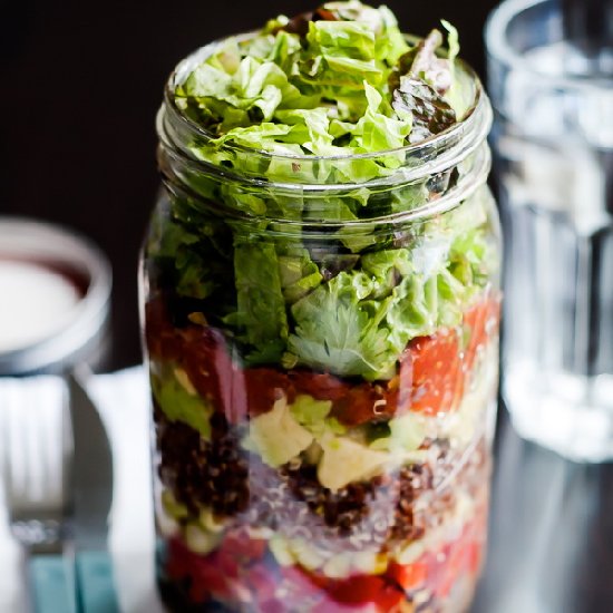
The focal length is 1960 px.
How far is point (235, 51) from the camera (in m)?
0.543
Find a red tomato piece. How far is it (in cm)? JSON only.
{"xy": [436, 372], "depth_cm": 52.7}
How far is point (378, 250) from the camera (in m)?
0.506
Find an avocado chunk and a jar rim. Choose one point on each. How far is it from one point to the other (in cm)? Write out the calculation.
Avocado chunk: at (348, 463), depth ≈ 52.3 cm
Jar rim: at (409, 149), depth ≈ 49.5 cm
Difference across the image ≈ 8.3 cm
Depth difference = 52.3 - 49.5 = 2.8 cm
Distance = √(difference across the image² + depth difference²) = √(8.3² + 2.8²) = 8.8 cm
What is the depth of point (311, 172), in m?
0.492
